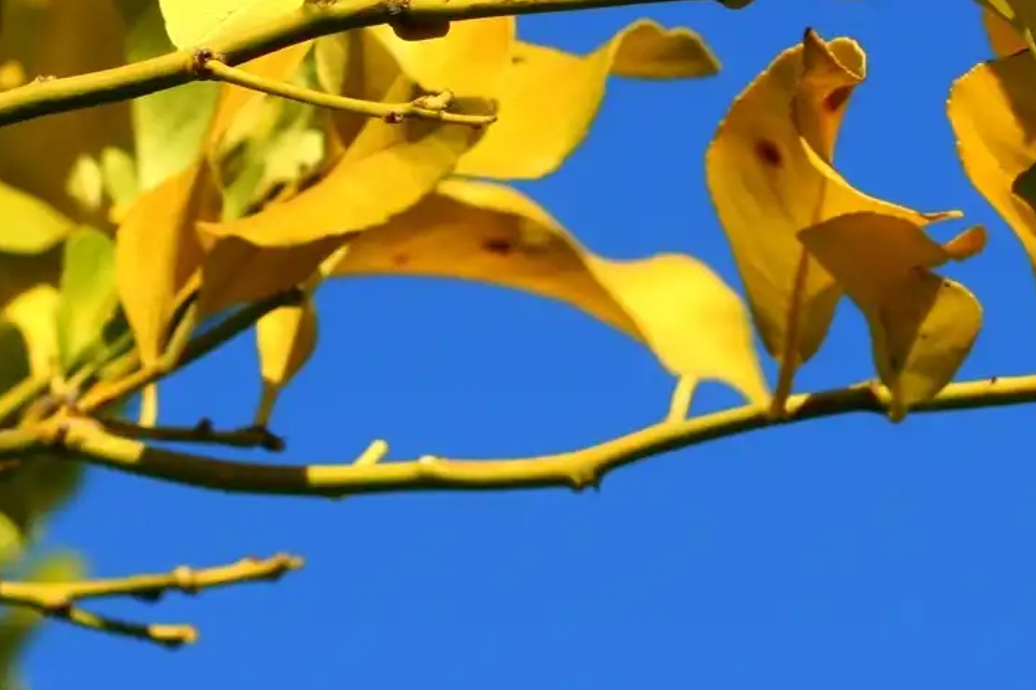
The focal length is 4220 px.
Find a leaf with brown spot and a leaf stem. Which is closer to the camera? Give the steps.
Leaf with brown spot: pixel (567, 275), depth ≈ 105.5 cm
Leaf stem: pixel (343, 100), depth ≈ 81.7 cm
Comparison: 81.7 < 105.5
Answer: leaf stem
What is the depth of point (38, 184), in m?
1.144
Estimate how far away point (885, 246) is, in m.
0.922
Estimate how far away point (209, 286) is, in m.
1.036
